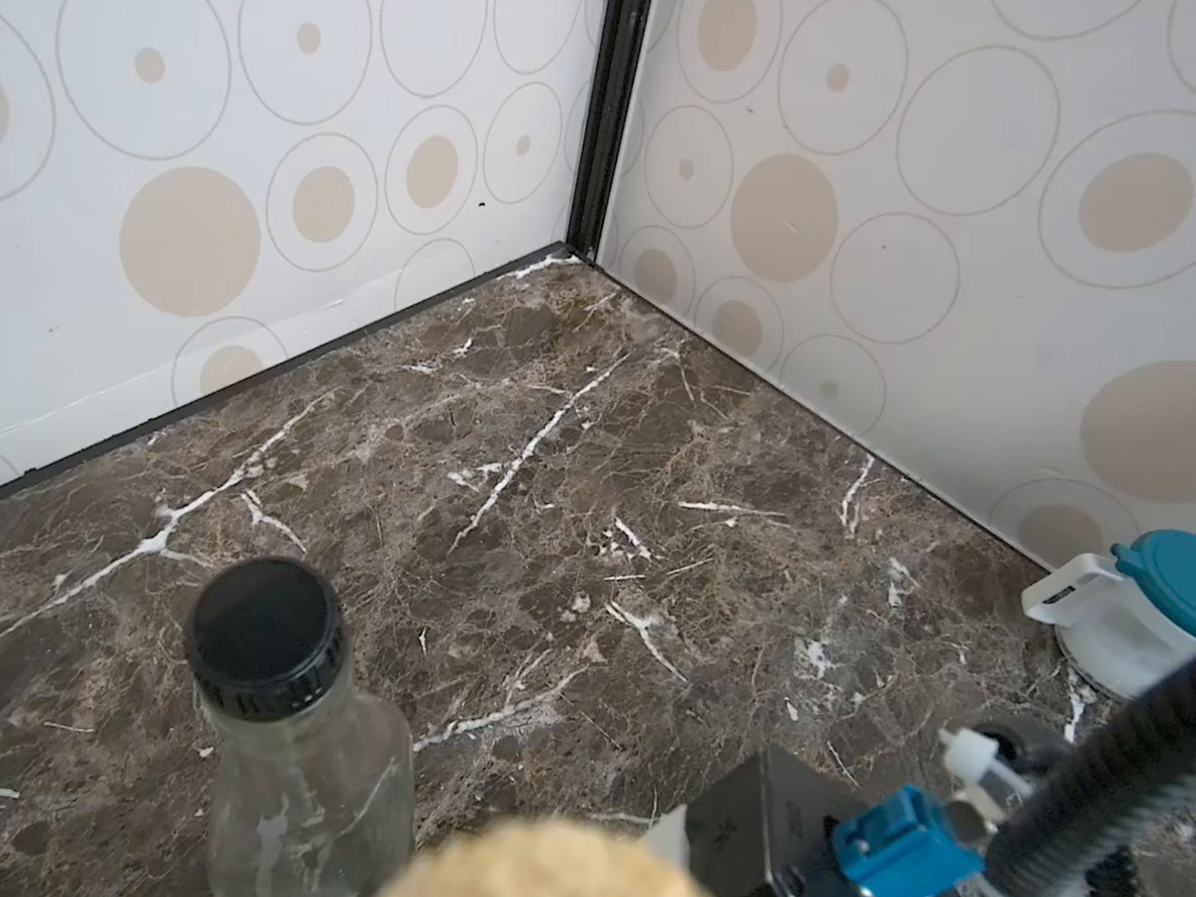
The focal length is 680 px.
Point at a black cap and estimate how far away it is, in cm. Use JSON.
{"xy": [264, 623], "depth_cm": 12.6}
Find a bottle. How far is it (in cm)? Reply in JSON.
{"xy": [310, 834], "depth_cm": 16.7}
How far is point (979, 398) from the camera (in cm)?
57.4
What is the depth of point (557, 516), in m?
0.505
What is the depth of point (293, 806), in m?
0.157
